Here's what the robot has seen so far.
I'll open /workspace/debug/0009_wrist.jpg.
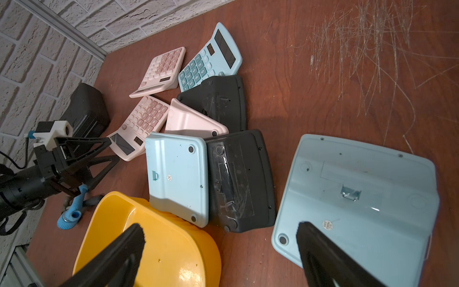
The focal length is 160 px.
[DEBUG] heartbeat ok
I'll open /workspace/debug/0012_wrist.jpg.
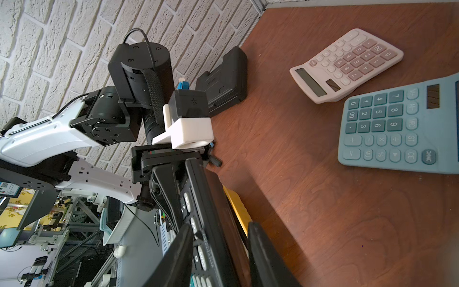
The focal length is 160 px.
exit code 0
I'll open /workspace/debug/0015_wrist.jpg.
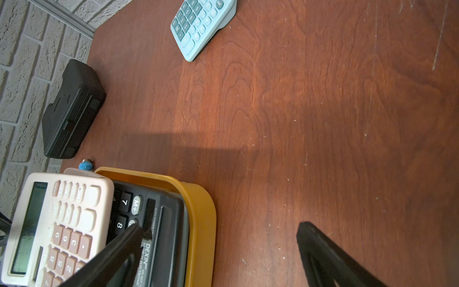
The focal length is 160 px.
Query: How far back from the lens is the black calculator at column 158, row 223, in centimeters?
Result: Close to 14.8 cm.
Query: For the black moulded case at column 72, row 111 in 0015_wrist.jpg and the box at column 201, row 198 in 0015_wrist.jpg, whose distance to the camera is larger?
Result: The black moulded case is further.
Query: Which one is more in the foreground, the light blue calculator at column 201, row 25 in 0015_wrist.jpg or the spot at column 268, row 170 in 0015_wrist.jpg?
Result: Looks like the spot at column 268, row 170 in 0015_wrist.jpg.
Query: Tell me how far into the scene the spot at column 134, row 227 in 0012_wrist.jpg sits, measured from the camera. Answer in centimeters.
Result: That's 80.4 cm.
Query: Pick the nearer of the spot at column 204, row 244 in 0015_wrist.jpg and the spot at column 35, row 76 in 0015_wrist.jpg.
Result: Pretty sure it's the spot at column 204, row 244 in 0015_wrist.jpg.
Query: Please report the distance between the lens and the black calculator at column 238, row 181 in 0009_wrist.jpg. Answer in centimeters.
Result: 19.8 cm from the camera.
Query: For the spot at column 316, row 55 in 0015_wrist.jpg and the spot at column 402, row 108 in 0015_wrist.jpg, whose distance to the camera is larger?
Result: That's the spot at column 316, row 55 in 0015_wrist.jpg.
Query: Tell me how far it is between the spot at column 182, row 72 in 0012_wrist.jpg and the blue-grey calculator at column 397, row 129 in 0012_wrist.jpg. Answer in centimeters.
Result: 68.3 cm or so.
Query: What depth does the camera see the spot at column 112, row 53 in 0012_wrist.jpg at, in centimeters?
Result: It's 57.7 cm away.
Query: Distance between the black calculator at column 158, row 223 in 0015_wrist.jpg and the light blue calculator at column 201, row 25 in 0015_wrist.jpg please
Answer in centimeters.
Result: Straight line: 27.5 cm.
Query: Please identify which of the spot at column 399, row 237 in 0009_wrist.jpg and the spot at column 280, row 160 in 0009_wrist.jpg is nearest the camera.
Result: The closer one is the spot at column 399, row 237 in 0009_wrist.jpg.
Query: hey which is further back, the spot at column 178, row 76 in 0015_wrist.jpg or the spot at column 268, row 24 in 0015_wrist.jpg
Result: The spot at column 178, row 76 in 0015_wrist.jpg, it's more distant.
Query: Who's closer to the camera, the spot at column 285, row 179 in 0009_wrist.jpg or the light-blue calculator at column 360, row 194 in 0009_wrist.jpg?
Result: The light-blue calculator at column 360, row 194 in 0009_wrist.jpg.
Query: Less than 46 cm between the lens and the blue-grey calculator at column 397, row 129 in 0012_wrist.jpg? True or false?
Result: True
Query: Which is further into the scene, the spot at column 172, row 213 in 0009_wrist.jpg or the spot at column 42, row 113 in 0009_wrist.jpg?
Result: I'd go with the spot at column 42, row 113 in 0009_wrist.jpg.
